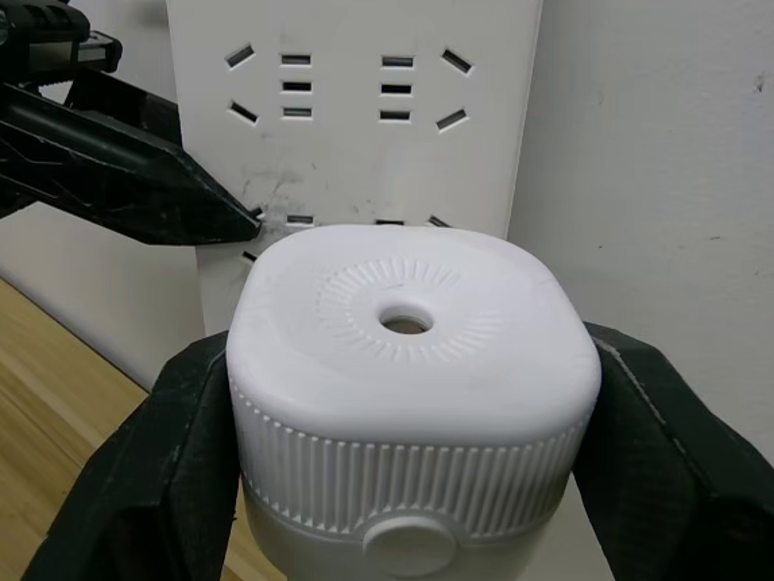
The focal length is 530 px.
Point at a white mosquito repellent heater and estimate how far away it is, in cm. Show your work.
Pixel: (414, 365)
Endpoints: (234, 406), (587, 418)
Size in pixels = √((587 - 234)² + (418 - 406)²) = 353 px
Physical size ≈ 4.9 cm
Depth = focal length · physical size / size in pixels = 530 · 4.9 / 353 = 7.4 cm
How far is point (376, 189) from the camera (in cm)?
13.0
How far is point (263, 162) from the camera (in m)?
0.131
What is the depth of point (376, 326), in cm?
8.2
